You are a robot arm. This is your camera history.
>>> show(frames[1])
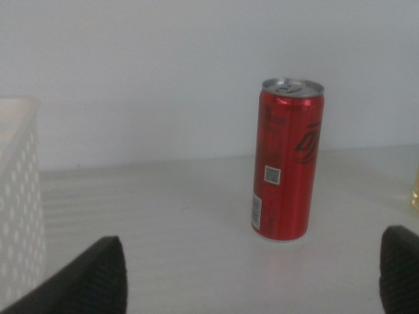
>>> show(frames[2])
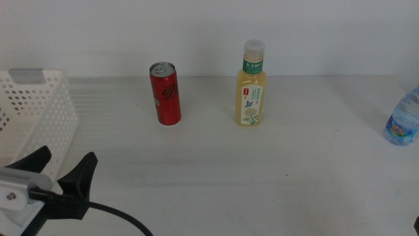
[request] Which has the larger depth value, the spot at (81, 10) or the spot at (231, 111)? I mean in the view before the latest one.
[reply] the spot at (231, 111)
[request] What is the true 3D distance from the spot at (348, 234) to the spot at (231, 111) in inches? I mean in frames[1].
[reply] around 9.0 inches
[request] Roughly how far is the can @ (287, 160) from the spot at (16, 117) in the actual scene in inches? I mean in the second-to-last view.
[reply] around 8.5 inches
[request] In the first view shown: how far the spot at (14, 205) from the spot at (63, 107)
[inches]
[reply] around 10.8 inches
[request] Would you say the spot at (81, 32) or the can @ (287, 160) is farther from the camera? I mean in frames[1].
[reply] the spot at (81, 32)
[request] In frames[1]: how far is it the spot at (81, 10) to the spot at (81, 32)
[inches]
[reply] around 1.0 inches
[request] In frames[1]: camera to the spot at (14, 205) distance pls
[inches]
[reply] around 10.5 inches
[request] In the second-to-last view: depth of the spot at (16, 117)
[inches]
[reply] around 13.2 inches
